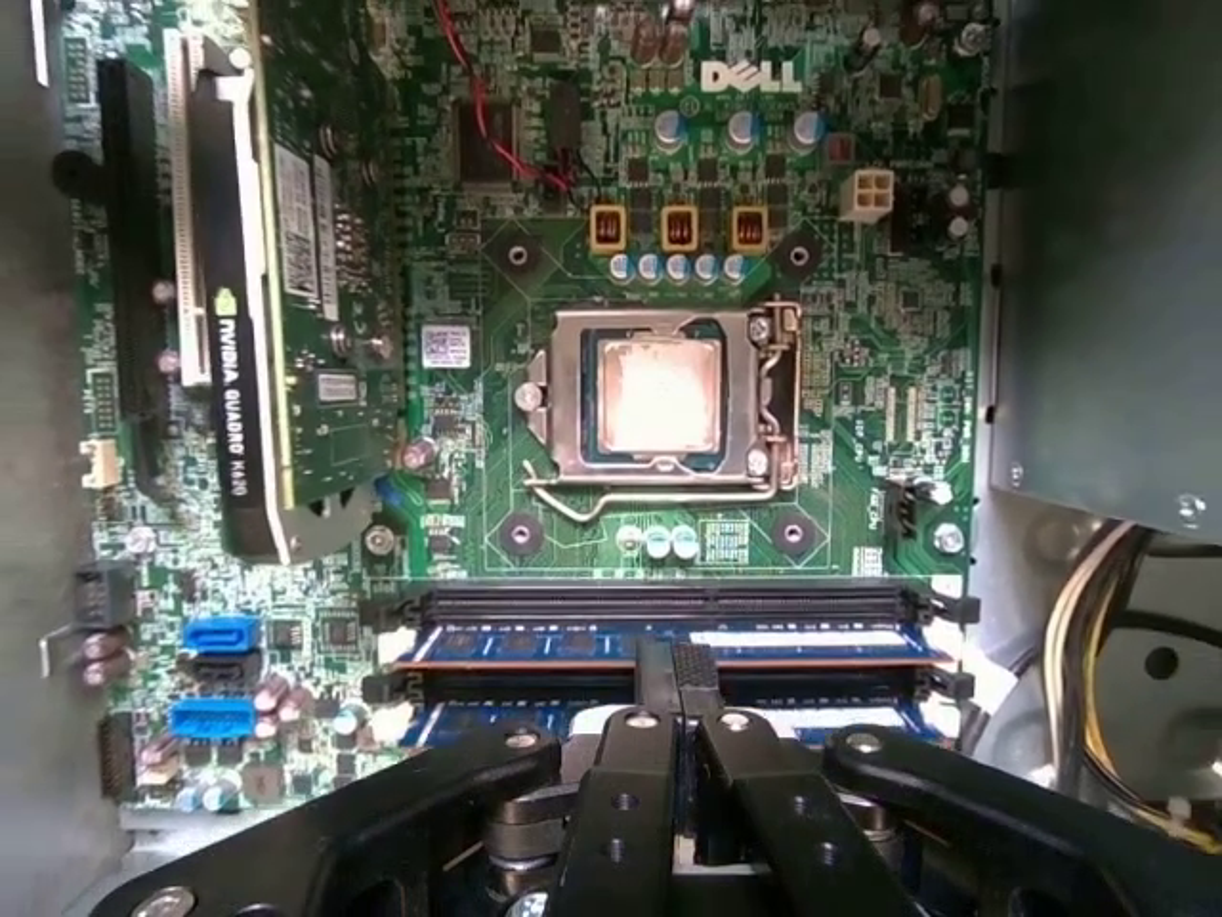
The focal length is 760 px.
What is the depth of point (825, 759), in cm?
11.1
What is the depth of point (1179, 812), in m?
0.20
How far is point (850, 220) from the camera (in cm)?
20.1
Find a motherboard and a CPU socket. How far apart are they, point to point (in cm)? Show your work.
Motherboard: at (541, 291), depth ≈ 20.2 cm
CPU socket: at (659, 400), depth ≈ 20.1 cm
Offset in the image plane ≈ 4.3 cm
Depth offset = 20.2 - 20.1 = 0.1 cm
Straight-line distance = sqrt(offset in the image plane^2 + depth offset^2) = sqrt(4.3^2 + 0.1^2) = 4.3 cm
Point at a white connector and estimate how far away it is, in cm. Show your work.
Pixel: (867, 191)
Opposite edges: (841, 195), (894, 195)
Span in pixels = 894 - 841 = 53 px
Physical span ≈ 1.3 cm
Distance from the camera = focal length * physical span / span in pixels = 760 * 1.3 / 53 = 18.6 cm
